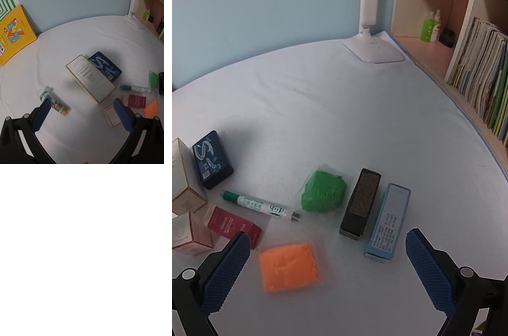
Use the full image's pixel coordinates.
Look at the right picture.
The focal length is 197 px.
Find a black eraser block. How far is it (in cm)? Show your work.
Position in the image: (360, 201)
Endpoints: (348, 237), (373, 171)
Size in the image = √((373 - 348)² + (237 - 171)²) = 71 px
Real size ≈ 7.9 cm
Distance from the camera = focal length × real size / size in the image = 197 × 7.9 / 71 = 21.9 cm
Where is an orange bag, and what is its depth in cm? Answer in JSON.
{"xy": [288, 266], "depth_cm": 18.7}
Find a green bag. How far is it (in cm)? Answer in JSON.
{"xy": [323, 190], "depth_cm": 22.6}
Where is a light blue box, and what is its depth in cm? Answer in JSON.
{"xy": [387, 222], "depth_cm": 19.1}
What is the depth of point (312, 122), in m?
0.293
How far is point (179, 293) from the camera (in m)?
0.048
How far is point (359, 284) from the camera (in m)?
0.190
